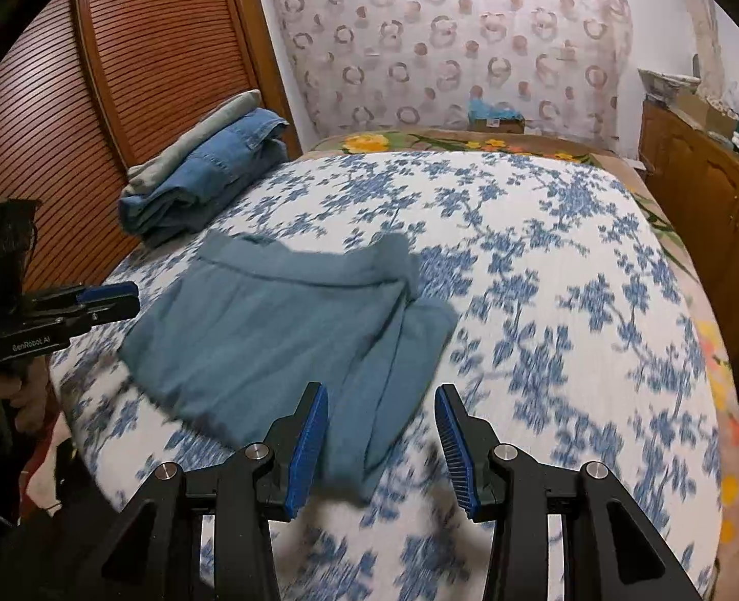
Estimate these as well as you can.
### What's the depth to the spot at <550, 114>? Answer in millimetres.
Depth: 1469 mm.

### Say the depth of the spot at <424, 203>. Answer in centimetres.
Approximately 29.8 cm.

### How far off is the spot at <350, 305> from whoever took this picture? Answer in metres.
Close to 0.191 m.

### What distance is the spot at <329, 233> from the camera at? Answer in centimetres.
Depth: 28.7 cm.

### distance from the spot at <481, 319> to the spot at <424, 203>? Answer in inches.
Somewhere around 6.1 in.

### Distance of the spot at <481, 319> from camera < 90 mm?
no

